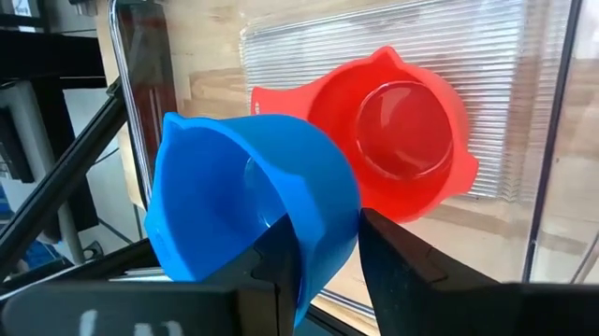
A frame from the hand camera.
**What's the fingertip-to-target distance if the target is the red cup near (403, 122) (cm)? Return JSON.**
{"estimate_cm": 11.3}

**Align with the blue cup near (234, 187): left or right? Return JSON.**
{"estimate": "left"}

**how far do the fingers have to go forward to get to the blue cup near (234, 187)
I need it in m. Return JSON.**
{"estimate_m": 0.030}

